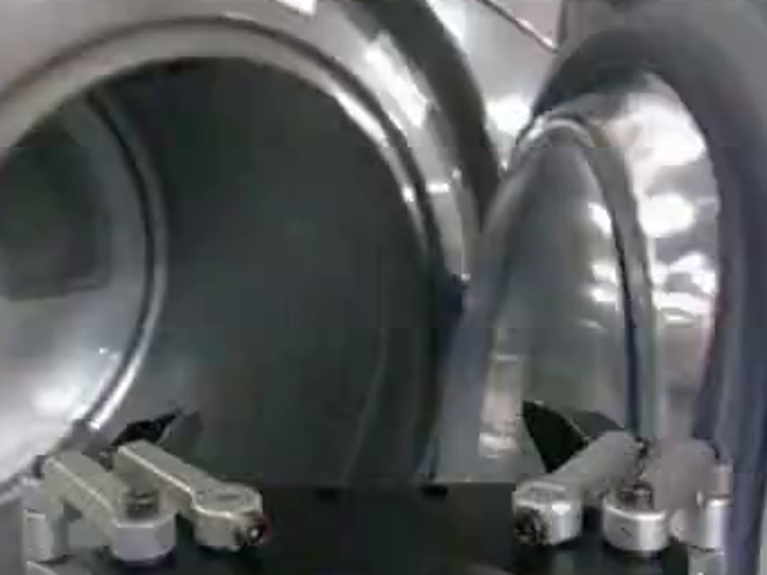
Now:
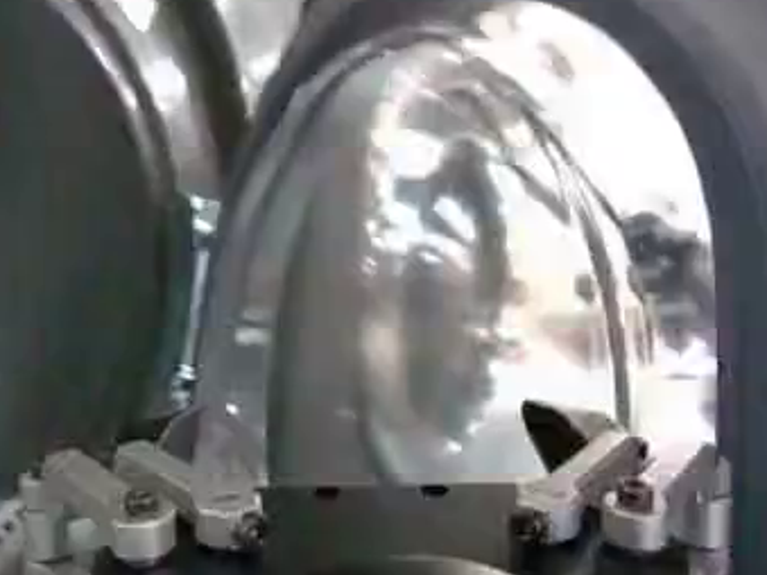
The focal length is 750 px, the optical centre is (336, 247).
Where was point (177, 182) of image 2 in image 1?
[445, 258]
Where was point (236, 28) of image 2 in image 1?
[496, 114]
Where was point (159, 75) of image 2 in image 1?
[430, 165]
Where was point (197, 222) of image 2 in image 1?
[463, 296]
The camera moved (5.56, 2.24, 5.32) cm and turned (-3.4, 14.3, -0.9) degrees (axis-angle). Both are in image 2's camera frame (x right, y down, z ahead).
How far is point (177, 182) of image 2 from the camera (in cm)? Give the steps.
Same point in image 1: (445, 258)
Lens distortion: small
With the camera's turn undone = (445, 258) rotated by (3.4, -14.3, 0.9) degrees = (257, 214)
Disparity in x = 257 - 177 = 80 px
Pixels from centre = 257 - 336 = -79 px
Depth = (focal length * move right - pixels from centre * move ahead) / disparity = (750 * 5.56 - (-79) * 5.32) / 80 = (4170 - (-420.28)) / 80 = 4590.28 / 80 = 57.4 cm
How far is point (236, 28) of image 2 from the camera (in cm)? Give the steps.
Same point in image 1: (496, 114)
Lens distortion: small
With the camera's turn undone = (496, 114) rotated by (3.4, -14.3, 0.9) degrees = (310, 72)
Disparity in x = 310 - 236 = 74 px
Pixels from centre = 310 - 336 = -26 px
Depth = (focal length * move right - pixels from centre * move ahead) / disparity = (750 * 5.56 - (-26) * 5.32) / 74 = (4170 - (-138.32)) / 74 = 4308.32 / 74 = 58.2 cm
